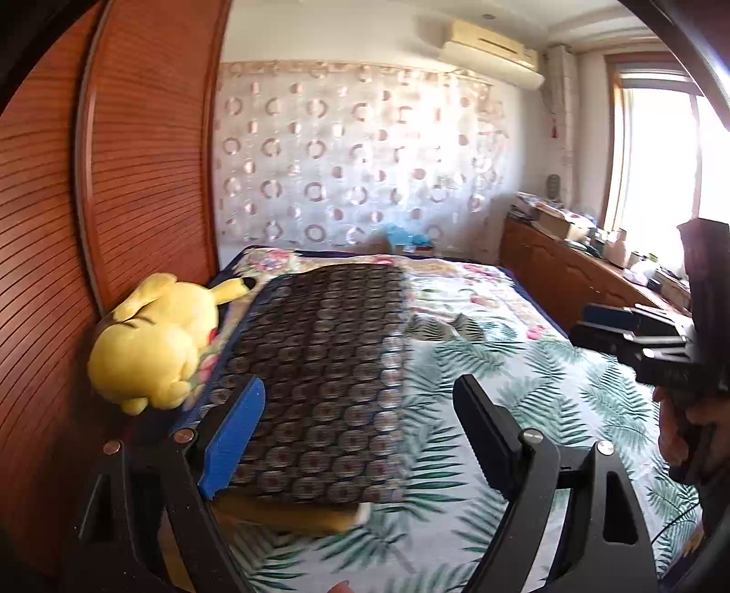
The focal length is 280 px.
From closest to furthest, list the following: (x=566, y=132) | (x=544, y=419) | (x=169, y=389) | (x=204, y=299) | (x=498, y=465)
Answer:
(x=498, y=465) → (x=544, y=419) → (x=169, y=389) → (x=204, y=299) → (x=566, y=132)

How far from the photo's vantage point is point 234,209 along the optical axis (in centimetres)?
184.9

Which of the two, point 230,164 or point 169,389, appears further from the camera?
point 230,164

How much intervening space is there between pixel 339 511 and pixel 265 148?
2056mm

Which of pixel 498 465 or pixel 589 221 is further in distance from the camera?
pixel 589 221

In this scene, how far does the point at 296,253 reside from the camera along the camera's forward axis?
1.382 meters

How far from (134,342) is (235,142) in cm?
179.0

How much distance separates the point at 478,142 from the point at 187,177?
1.927 metres

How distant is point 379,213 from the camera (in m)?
1.976

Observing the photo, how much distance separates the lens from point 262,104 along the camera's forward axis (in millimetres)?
1501

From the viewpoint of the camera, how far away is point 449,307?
3.517ft

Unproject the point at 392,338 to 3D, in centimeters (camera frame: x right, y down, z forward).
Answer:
(3.0, 2.7, 24.5)

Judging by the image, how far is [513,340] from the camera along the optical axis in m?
0.856

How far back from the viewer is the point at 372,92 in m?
1.529

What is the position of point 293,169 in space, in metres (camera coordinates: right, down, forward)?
(-0.451, -0.959, 1.760)

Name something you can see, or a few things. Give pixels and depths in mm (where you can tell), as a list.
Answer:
- yellow plush (155, 337): 440 mm
- grey garment (445, 325): 831 mm
- curtain (356, 155): 1756 mm
- dark patterned cushion (328, 365): 221 mm
- air conditioner (493, 54)
- wooden wardrobe (136, 183): 524 mm

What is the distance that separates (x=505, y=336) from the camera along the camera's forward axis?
88.2cm

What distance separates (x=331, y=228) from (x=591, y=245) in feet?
6.121
